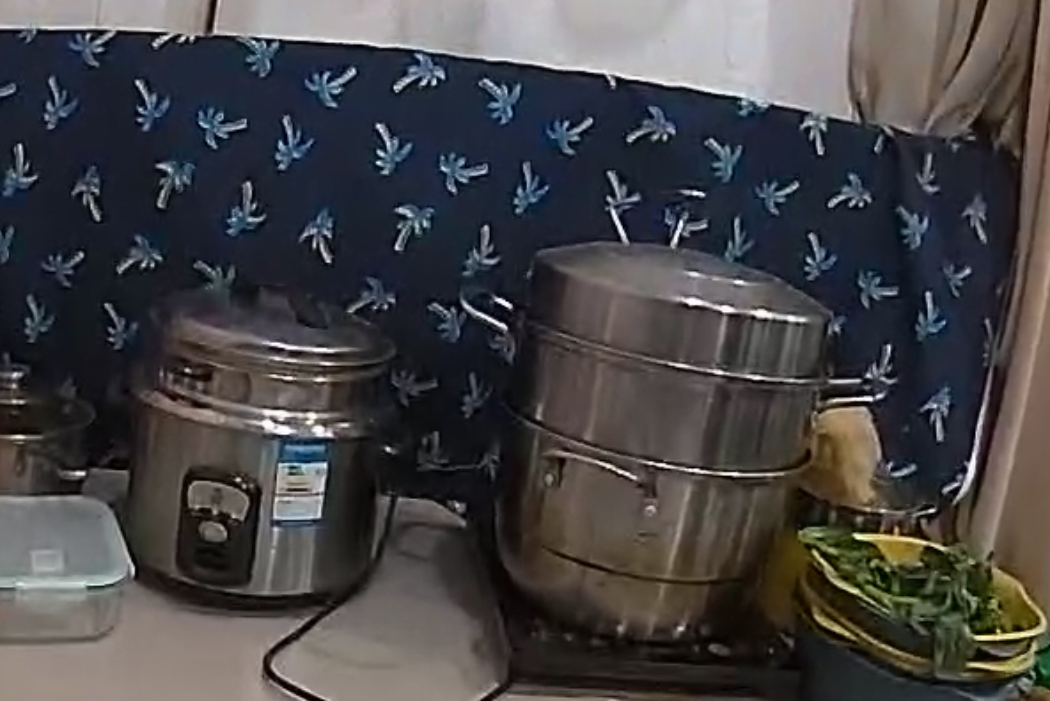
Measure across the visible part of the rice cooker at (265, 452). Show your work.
Actual span ≈ 22.5 cm
Opposite edges: (134, 439), (379, 464)
Span in the image = √((379 − 134)² + (464 − 439)²) = 246 px
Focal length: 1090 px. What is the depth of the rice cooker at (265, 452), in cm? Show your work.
Depth = focal length × actual span / span in the image = 1090 × 22.5 / 246 = 99.7 cm
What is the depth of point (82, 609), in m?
0.879
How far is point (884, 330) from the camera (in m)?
1.199
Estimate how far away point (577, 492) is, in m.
0.922
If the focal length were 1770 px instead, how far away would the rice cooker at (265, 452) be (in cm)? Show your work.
Depth = focal length × actual span / span in the image = 1770 × 22.5 / 246 = 161.9 cm
